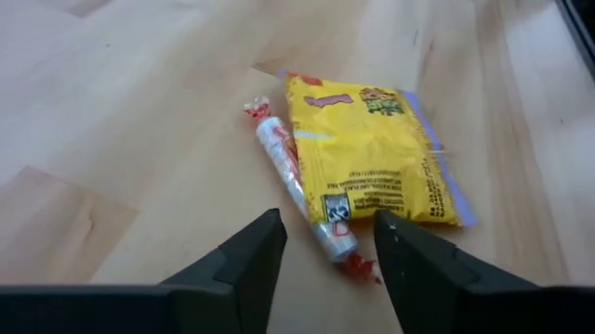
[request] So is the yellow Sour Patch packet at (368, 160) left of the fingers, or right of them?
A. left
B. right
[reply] B
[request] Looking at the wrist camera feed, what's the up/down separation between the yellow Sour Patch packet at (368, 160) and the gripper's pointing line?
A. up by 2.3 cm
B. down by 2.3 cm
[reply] A
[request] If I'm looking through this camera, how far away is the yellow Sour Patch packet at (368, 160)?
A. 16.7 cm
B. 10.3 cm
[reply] B
